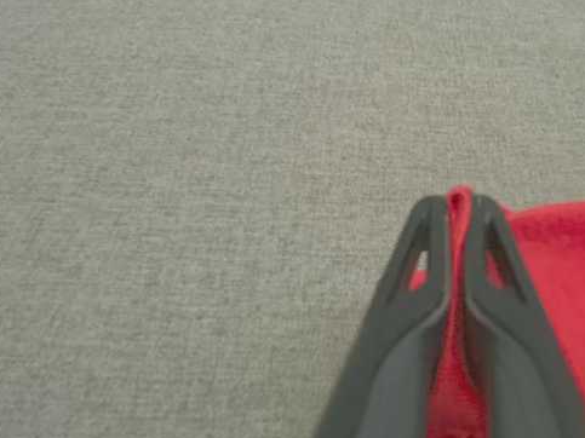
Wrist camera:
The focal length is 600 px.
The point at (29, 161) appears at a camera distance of 19.7 centimetres.
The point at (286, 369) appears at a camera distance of 14.4 centimetres.
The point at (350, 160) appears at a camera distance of 18.6 centimetres.
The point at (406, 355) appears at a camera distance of 7.4 centimetres.
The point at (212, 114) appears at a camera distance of 20.5 centimetres.
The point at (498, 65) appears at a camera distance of 21.5 centimetres.
